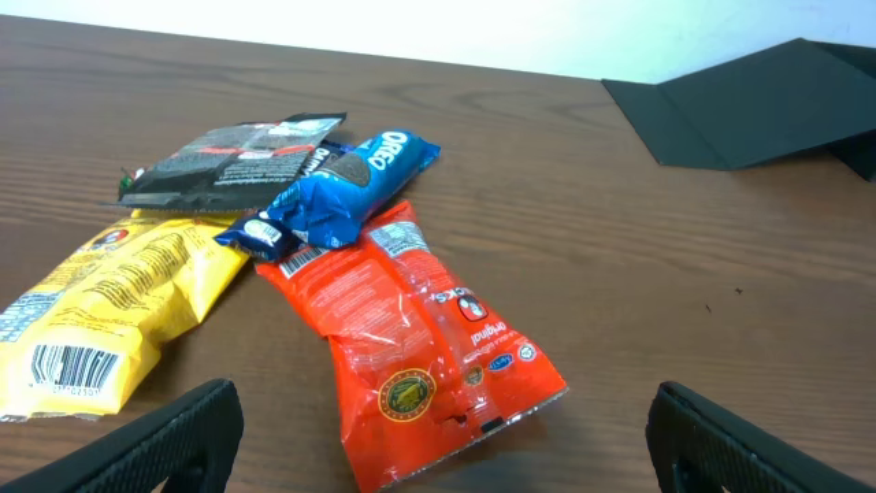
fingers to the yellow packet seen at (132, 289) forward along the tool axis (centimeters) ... 11
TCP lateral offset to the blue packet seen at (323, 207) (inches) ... 3 to the left
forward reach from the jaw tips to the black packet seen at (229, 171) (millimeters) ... 212
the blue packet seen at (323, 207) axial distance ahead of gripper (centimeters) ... 17
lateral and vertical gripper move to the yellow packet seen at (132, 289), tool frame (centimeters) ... 15 to the left; 4 down
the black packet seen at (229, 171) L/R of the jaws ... left
